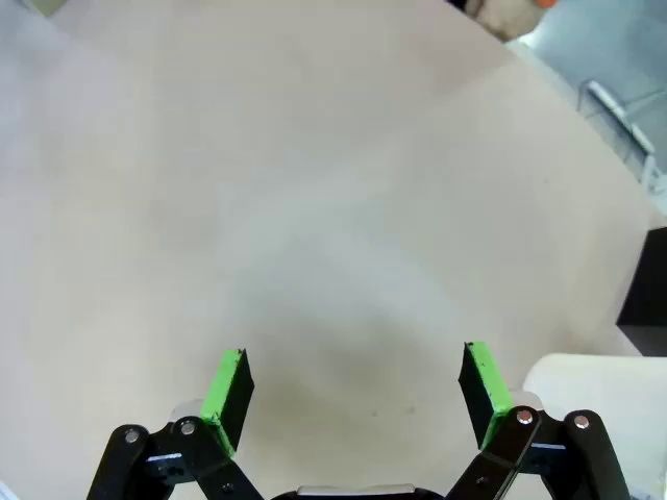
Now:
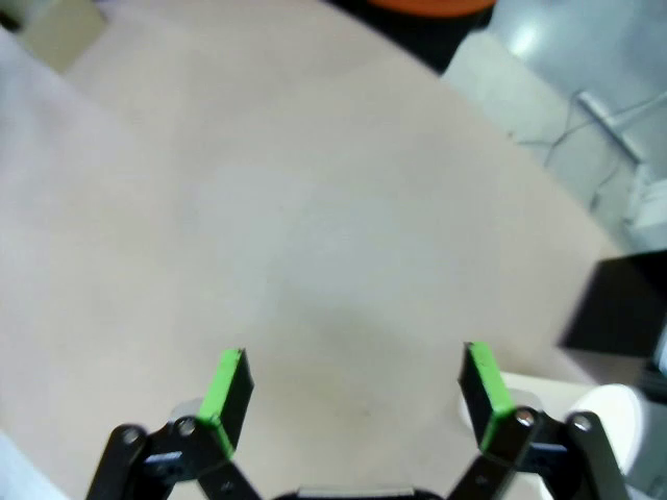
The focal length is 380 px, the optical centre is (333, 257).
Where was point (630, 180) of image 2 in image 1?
[640, 171]
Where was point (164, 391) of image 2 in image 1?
[150, 386]
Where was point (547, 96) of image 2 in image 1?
[556, 85]
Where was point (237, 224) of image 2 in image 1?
[247, 170]
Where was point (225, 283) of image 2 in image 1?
[231, 245]
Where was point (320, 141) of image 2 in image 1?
[350, 75]
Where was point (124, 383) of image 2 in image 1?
[100, 376]
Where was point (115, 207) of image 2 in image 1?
[96, 154]
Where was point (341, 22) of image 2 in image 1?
out of view
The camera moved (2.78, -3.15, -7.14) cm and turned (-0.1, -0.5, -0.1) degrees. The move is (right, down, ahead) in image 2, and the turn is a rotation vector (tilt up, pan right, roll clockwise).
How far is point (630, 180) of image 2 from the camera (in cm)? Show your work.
Same point in image 1: (640, 171)
Lens distortion: too large to triangulate
Depth ≈ 133.8 cm
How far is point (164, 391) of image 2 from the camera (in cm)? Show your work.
Same point in image 1: (150, 386)
Lens distortion: too large to triangulate
Depth ≈ 30.5 cm
